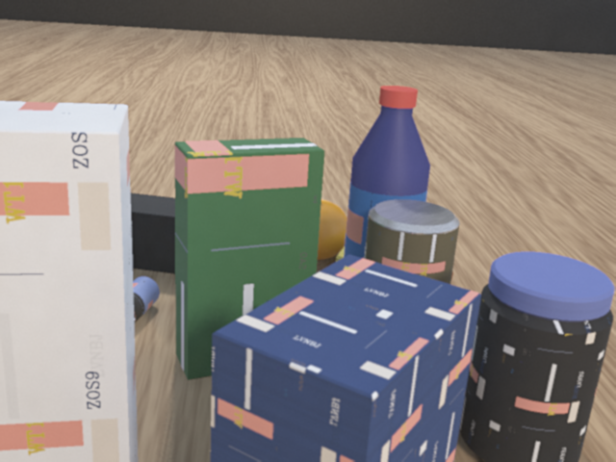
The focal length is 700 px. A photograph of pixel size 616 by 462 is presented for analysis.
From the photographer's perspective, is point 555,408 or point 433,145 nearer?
point 555,408

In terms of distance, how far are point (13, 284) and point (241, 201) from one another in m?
0.193

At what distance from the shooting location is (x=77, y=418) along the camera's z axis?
0.327 meters

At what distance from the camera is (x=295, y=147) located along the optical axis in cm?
48.0

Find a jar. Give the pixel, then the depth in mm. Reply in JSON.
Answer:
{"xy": [536, 358], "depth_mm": 392}

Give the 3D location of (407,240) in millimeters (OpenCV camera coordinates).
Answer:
(69, 6, 481)

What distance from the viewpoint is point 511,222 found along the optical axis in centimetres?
88.0

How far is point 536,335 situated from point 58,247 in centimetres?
25.6

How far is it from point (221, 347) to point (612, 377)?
409 mm

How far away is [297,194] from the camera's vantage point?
48.4cm

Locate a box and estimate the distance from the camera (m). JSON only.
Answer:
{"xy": [240, 233], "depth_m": 0.477}

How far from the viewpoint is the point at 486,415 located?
1.384 ft

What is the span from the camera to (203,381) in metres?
0.502

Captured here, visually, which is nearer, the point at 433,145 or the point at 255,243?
the point at 255,243

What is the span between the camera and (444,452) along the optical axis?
29.8cm

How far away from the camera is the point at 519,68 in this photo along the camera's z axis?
2.501 metres

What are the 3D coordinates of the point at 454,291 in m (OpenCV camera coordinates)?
(0.061, 0.025, 0.287)

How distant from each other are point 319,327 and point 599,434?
0.312 m

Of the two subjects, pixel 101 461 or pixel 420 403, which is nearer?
pixel 420 403
